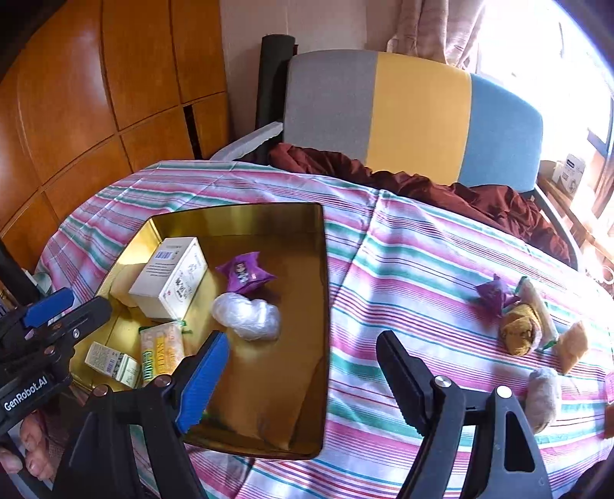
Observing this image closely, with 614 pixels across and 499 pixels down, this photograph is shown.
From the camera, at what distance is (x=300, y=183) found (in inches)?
16.99

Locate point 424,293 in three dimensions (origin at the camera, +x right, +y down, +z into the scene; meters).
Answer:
(0.148, 0.031, 0.257)

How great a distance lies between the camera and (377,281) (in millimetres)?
283

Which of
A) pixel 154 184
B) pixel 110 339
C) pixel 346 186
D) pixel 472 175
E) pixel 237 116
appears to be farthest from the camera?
pixel 237 116

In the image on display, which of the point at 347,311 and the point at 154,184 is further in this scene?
the point at 154,184

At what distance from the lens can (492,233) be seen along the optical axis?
1.110 ft

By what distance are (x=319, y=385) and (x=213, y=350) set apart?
0.430 ft

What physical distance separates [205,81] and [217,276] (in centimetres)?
124.6

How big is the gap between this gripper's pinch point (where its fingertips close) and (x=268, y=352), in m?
0.11

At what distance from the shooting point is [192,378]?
0.08 metres

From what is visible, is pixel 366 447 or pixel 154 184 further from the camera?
pixel 154 184

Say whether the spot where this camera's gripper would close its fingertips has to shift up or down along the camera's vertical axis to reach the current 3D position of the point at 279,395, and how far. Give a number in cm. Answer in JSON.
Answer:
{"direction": "down", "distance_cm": 7.8}

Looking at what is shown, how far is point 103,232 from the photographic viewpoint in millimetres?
393

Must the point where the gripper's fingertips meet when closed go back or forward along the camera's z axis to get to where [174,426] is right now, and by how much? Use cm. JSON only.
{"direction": "back", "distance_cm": 7.5}

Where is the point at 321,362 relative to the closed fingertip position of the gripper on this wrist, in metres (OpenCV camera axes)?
(0.017, 0.053, 0.080)

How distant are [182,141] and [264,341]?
3.795 feet

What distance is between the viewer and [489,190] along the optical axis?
443mm

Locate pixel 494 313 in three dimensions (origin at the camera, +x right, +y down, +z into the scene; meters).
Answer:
(0.253, 0.059, 0.230)

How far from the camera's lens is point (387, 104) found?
2.245 feet

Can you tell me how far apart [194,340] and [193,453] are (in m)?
0.12

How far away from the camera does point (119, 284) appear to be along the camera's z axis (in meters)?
0.23

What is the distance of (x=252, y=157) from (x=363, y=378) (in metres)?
0.88

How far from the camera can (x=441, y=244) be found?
1.034ft

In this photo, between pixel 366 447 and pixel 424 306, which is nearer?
pixel 366 447

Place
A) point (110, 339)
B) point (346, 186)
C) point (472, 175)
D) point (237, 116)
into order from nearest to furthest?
point (110, 339) → point (346, 186) → point (472, 175) → point (237, 116)

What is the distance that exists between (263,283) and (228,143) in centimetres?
132.8

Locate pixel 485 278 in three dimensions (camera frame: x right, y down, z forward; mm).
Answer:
(271, 15, 271)
